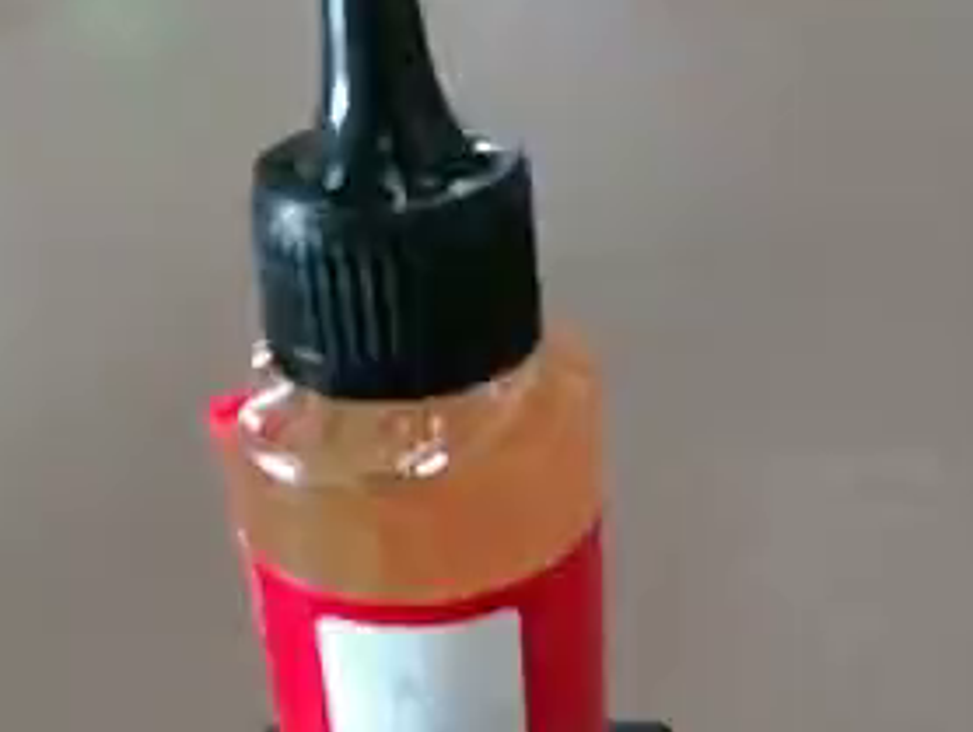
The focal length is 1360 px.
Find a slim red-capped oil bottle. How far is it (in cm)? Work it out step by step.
Position in the image: (411, 439)
Endpoints: (230, 463), (597, 450)
Size in pixels = sqrt((597 - 230)^2 + (463 - 450)^2) = 367 px
Real size ≈ 3.0 cm
Distance = focal length * real size / size in pixels = 1360 * 3.0 / 367 = 11.1 cm
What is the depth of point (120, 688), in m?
0.216
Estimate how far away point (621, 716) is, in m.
0.199
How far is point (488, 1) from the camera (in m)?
0.499
